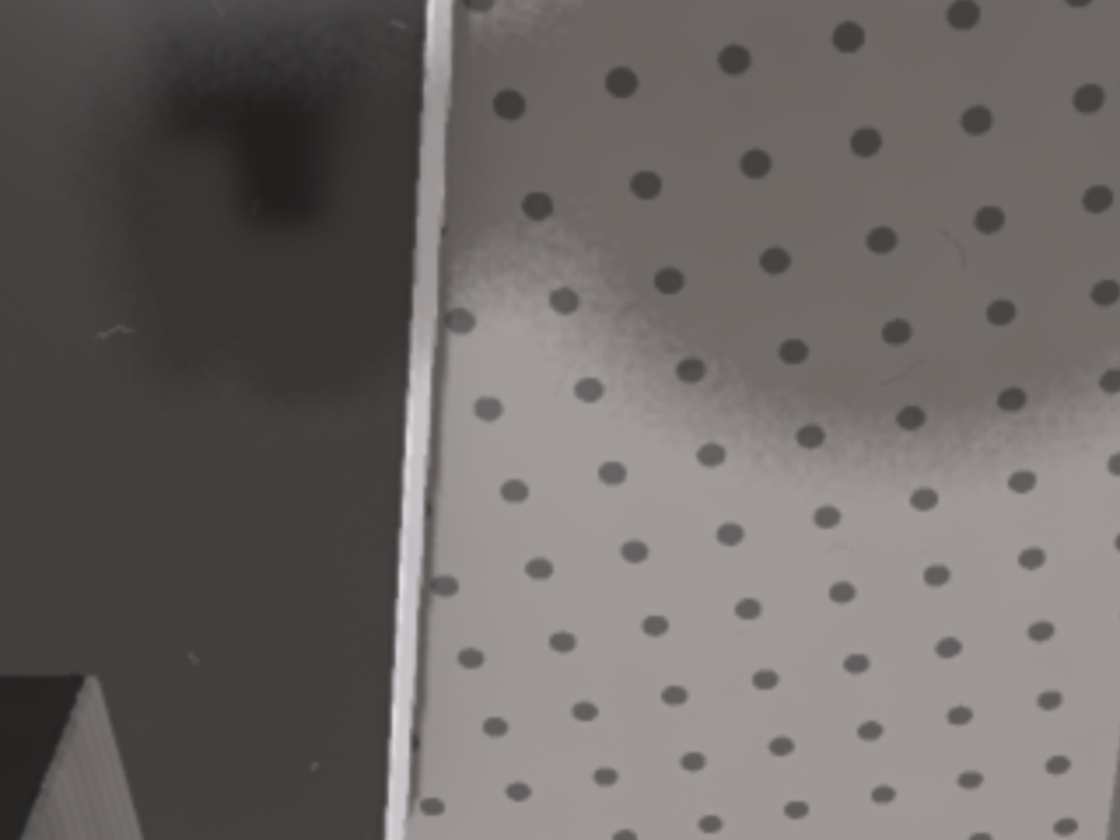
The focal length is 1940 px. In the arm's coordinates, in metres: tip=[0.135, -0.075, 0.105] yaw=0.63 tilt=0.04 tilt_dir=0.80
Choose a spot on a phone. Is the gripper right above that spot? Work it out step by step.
Phone: at (61, 218)
Going straight down, the gripper lands at: (621, 334)
Error right in the picture ≈ -0.051 m
Error up in the picture ≈ 0.020 m
Picture right, in the arm's axes = (cos(yaw), sin(yaw)) = (cos(0.63), sin(0.63)) = (0.808, 0.589)
Picture up, in the arm's axes = (-sin(yaw), cos(yaw)) = (-0.589, 0.808)
Move = error right · picture right + error up · picture up = -0.051 · (0.808, 0.589) + 0.020 · (-0.589, 0.808) = (-0.053, -0.014) m
Goal = tip + move = (0.135, -0.075) + (-0.053, -0.014) = (0.082, -0.089) m
Length of the move = √((-0.053)² + (-0.014)²) = 0.055 m
Lined up (within 0.02 m)? 0.055 ≥ 0.02, so no
